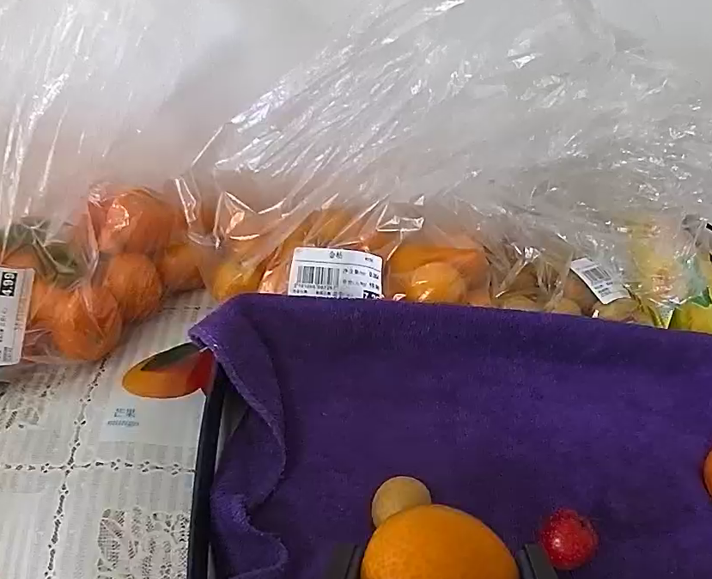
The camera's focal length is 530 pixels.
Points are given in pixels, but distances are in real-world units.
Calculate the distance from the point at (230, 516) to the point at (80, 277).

It comes to 15.6 centimeters.

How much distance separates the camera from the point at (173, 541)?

Approximately 19.0 centimeters.

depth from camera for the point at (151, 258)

Roughly 30.0 centimeters from the viewpoint.

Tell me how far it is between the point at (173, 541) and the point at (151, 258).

That's roughly 16.9 centimeters.

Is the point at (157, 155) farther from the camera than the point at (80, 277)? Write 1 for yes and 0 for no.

1

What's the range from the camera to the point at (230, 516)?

The camera is 17.3 centimeters from the point at (230, 516).

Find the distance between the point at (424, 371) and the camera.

It's about 27.5 centimeters away.

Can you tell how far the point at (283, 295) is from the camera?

Depth: 26.7 centimeters.

